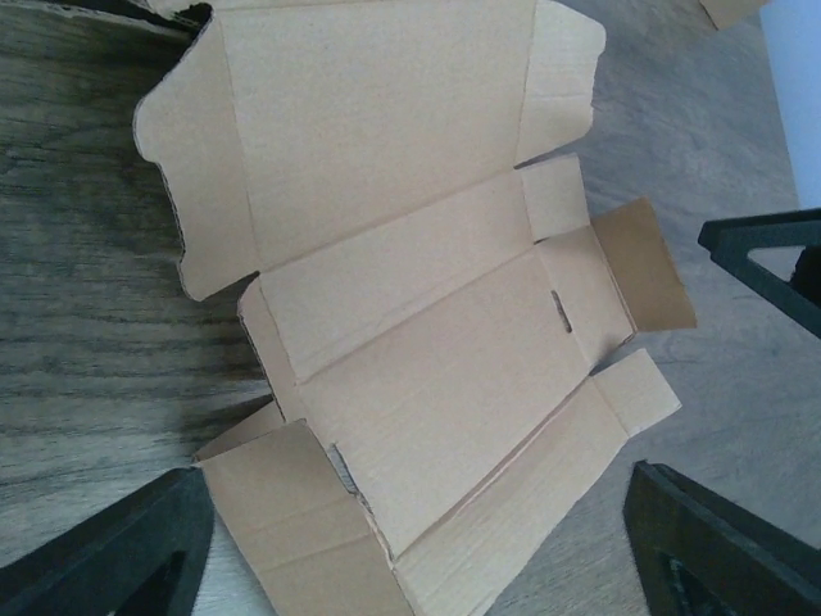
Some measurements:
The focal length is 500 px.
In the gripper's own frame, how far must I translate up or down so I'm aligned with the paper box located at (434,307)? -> In gripper coordinates, the vertical correction needed to align with the paper box located at (434,307) is 0.04 m down.
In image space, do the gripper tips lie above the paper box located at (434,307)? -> No.
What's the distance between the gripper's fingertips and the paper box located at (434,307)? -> Around 0.17 m to the paper box located at (434,307).
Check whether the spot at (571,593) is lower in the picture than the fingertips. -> Yes.
